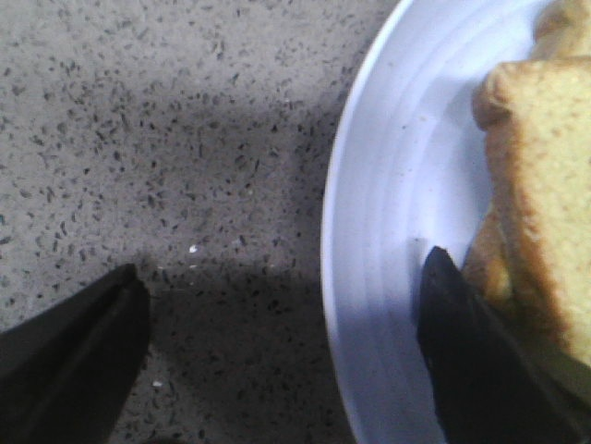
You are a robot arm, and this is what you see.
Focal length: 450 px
Tell me how far into the scene point (231, 46) sits, measured from the camera. [millimeters] -> 142
What's the depth of point (95, 392) in this frame (millimeters)? -> 80
Relative to the camera, is point (91, 25) nearer than point (10, 407)? -> no
I want to know how far point (173, 243) is from the camera. [millimeters] -> 133
